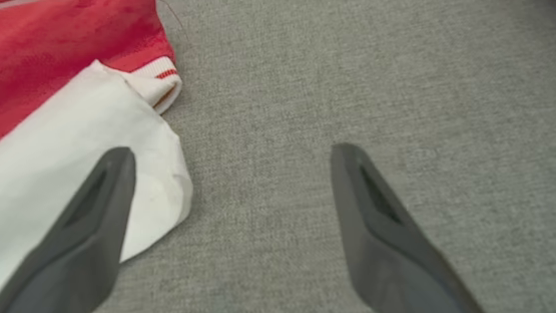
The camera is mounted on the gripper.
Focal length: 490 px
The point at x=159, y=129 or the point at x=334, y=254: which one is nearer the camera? the point at x=334, y=254
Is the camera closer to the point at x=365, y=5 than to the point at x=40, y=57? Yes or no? no
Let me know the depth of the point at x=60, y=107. 0.161 m
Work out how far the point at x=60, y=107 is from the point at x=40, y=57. 0.029 m
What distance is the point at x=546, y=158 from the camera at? 0.150 m
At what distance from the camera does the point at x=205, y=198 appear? 0.158 m
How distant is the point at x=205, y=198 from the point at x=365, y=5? 0.107 m
